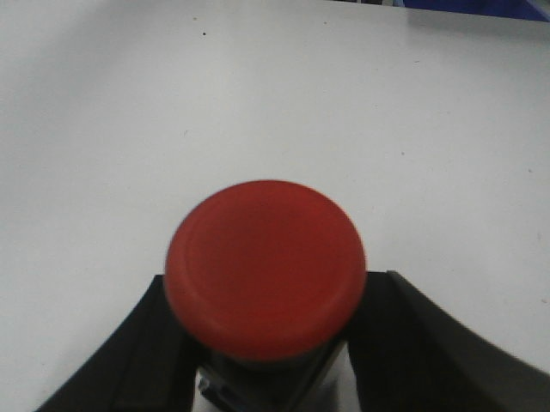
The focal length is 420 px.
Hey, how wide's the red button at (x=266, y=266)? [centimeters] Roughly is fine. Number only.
4
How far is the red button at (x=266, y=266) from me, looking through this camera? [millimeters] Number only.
80
